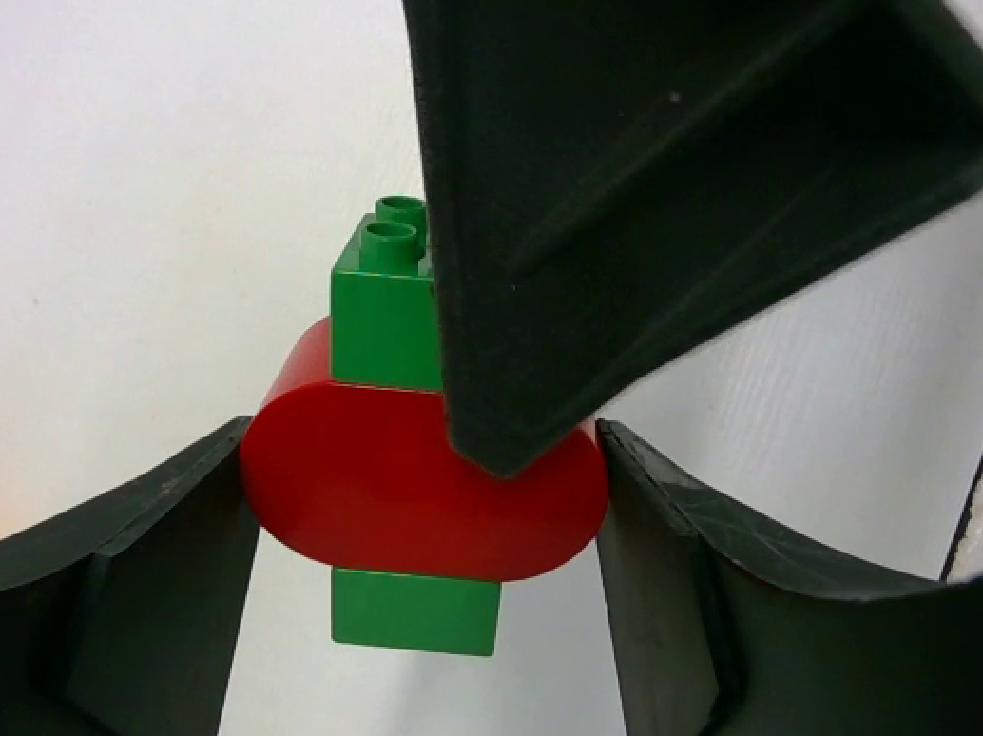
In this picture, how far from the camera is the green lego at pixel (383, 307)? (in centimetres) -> Approximately 11.3 centimetres.
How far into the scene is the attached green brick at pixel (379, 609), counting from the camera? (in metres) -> The camera is 0.138 metres from the attached green brick at pixel (379, 609).
